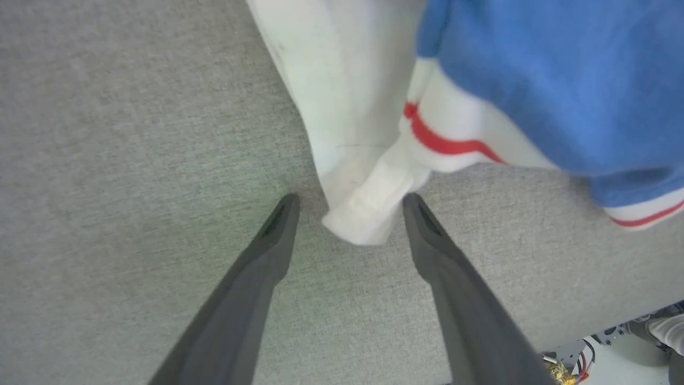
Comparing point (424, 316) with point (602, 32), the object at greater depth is point (424, 316).
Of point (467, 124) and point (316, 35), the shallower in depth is point (467, 124).
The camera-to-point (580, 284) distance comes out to 0.13 m.
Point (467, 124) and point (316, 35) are 0.06 m apart.
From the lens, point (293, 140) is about 0.10 m away.
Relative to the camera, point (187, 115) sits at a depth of 0.09 m.
